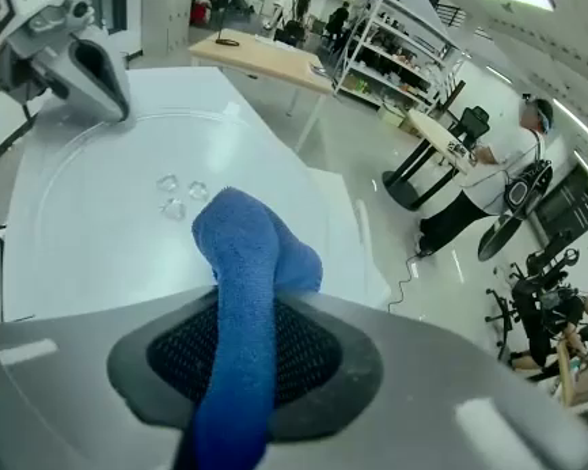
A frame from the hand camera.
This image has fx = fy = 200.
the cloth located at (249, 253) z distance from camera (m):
0.09
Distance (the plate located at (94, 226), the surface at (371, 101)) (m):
4.11
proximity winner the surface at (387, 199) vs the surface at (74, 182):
surface at (74, 182)
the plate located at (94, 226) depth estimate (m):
0.11
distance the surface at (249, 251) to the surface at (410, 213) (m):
2.41
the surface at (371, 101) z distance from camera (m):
3.11
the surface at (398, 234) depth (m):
1.90
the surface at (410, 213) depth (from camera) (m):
2.13
